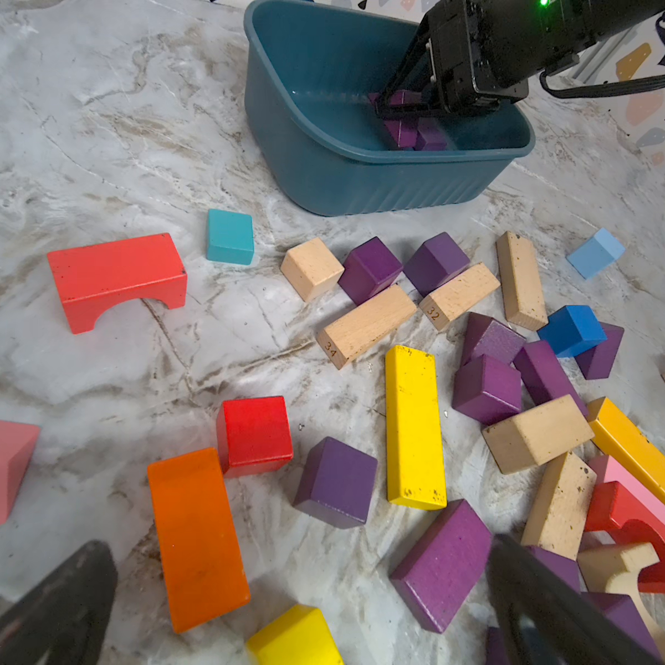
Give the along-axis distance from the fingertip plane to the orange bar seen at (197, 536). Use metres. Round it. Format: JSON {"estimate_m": 0.04}
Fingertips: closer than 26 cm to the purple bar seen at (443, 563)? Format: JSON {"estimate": true}
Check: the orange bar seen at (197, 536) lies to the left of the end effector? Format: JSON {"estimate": true}
